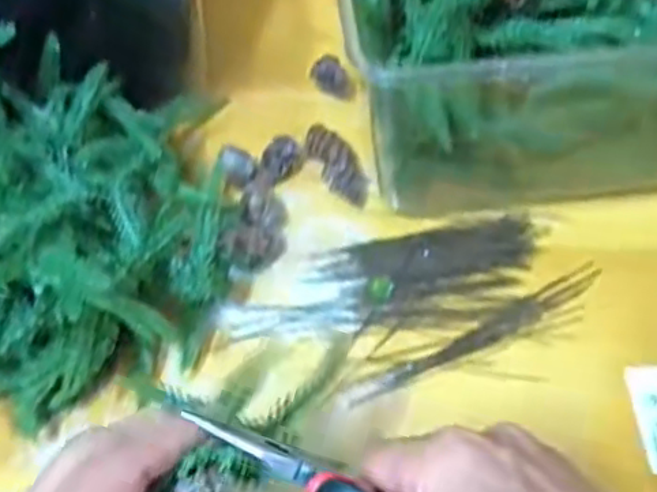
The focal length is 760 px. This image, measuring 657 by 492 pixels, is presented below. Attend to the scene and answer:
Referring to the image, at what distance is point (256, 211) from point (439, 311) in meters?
0.128

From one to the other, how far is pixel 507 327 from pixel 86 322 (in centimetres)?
23.6

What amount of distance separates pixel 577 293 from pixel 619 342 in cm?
3.7

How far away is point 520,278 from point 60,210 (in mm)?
269

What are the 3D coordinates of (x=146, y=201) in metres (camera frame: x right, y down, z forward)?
(-0.104, -0.026, 0.436)

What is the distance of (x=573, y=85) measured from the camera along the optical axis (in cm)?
42.5

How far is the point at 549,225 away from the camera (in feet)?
1.600

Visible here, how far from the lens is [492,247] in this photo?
46.5 centimetres

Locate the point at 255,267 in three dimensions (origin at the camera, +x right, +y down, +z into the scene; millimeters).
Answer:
(-45, 14, 475)

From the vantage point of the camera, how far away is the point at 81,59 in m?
0.470

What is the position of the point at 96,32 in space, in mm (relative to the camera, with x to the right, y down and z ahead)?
(-141, -130, 465)

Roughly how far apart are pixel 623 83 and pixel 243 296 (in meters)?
0.251

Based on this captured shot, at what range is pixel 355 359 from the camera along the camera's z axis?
43.3 centimetres

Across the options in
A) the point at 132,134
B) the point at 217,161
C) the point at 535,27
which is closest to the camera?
the point at 535,27

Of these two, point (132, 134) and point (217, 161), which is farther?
point (217, 161)

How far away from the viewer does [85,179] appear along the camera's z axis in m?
0.416

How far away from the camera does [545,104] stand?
44.3 cm

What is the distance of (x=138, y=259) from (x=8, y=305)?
0.219ft

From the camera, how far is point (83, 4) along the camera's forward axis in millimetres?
450

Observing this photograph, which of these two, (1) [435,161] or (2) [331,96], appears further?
(2) [331,96]

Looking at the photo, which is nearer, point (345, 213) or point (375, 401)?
point (375, 401)

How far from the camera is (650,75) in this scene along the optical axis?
1.319 ft

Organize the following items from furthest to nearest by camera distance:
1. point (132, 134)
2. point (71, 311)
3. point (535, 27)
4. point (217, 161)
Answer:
point (217, 161) > point (132, 134) > point (535, 27) > point (71, 311)
